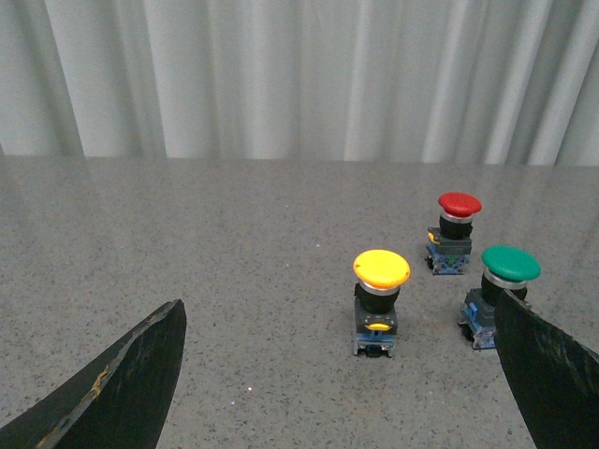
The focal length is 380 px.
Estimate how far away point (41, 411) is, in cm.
6.2
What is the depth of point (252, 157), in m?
0.678
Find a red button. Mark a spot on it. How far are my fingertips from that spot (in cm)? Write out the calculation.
Where the fingertips would meet: pixel (331, 308), depth ≈ 10.2 cm
Red button: pixel (460, 205), depth ≈ 34.0 cm
Forward = object depth − fingertip depth = 34.0 − 10.2 = 23.8 cm
Right of the fingertips ≈ 13.9 cm
Down from the fingertips ≈ -4.4 cm
Straight-line distance = √(forward² + right² + down²) = √(23.8² + 13.9² + (-4.4)²) = 27.9 cm
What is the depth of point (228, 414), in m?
0.241
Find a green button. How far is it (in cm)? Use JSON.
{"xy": [512, 264], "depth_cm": 26.2}
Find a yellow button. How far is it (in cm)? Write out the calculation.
Position in the image: (381, 268)
Opposite edges: (354, 269), (409, 269)
Span in pixels = 409 − 354 = 55 px
Real span ≈ 3.8 cm
Depth = focal length × real span / span in pixels = 380 × 3.8 / 55 = 26.3 cm
